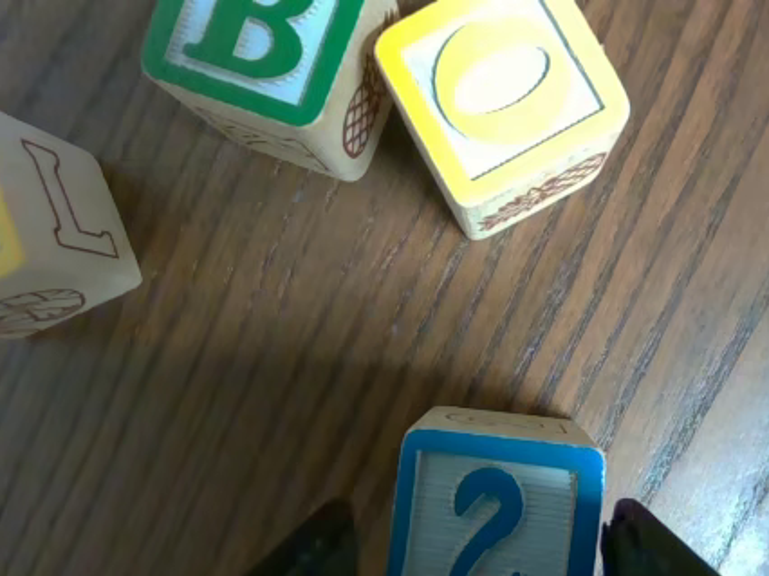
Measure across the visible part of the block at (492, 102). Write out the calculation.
Real size ≈ 3.0 cm
Edges: (418, 142), (600, 46)
Size in the image = sqrt((600 - 418)^2 + (142 - 46)^2) = 206 px
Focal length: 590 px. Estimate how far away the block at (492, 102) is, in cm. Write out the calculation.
Depth = focal length * real size / size in the image = 590 * 3.0 / 206 = 8.6 cm
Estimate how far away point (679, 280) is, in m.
0.113
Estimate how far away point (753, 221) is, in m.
0.113
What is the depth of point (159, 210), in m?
0.118
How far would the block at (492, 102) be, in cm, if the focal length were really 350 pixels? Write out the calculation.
Depth = focal length * real size / size in the image = 350 * 3.0 / 206 = 5.1 cm
